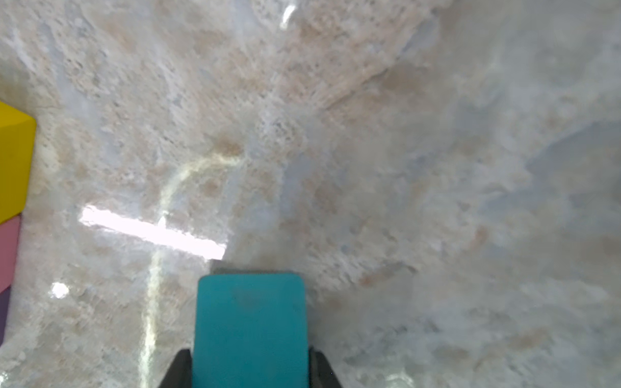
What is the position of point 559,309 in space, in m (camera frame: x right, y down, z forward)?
(0.060, 0.026, 0.098)

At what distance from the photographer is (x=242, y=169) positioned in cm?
8.8

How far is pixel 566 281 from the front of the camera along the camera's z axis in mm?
95

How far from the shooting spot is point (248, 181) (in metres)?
0.089

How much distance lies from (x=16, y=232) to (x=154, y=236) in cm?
4.8

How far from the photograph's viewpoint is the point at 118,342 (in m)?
0.111

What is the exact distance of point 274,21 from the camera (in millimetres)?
75

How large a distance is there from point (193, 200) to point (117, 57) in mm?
40

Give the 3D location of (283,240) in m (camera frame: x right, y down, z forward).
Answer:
(-0.008, 0.012, 0.095)

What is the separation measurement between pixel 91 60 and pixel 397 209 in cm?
8.6

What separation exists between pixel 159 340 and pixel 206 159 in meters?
0.062

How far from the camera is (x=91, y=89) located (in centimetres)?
8.1

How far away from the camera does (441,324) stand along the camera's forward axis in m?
0.101

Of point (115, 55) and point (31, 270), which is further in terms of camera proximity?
point (31, 270)

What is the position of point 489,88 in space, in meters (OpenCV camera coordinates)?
(0.037, -0.021, 0.080)

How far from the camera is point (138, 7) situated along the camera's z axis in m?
0.074

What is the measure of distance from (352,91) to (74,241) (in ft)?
0.303

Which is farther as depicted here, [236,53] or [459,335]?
[459,335]

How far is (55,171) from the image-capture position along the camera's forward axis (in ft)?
0.295

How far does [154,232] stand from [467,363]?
0.309ft
